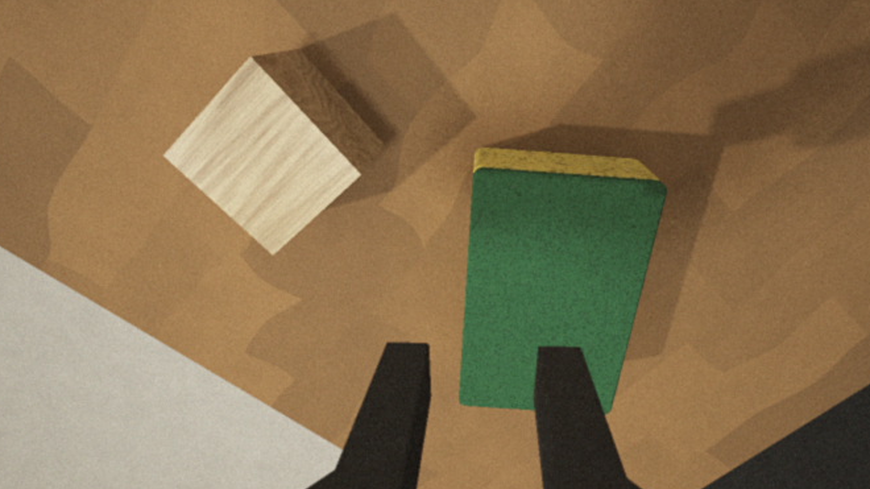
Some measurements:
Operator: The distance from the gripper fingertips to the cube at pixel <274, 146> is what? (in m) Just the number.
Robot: 0.116
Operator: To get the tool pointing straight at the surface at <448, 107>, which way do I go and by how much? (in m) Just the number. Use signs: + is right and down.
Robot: [-0.016, -0.037]
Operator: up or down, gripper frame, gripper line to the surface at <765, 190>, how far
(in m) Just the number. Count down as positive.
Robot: -0.002
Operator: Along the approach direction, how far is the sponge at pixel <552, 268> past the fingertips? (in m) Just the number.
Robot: 0.092
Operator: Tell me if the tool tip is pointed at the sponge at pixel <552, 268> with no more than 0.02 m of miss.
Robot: no
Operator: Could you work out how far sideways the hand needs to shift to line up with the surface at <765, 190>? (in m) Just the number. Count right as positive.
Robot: 0.124
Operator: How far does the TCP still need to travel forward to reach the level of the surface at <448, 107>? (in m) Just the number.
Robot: 0.133
